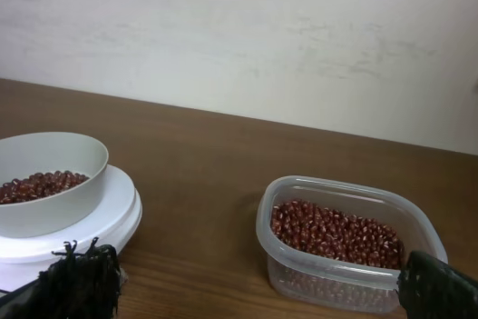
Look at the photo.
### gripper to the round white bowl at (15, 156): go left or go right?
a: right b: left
b: left

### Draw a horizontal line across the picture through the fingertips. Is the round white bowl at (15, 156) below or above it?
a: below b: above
b: above

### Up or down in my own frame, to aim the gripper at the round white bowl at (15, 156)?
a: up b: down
b: down

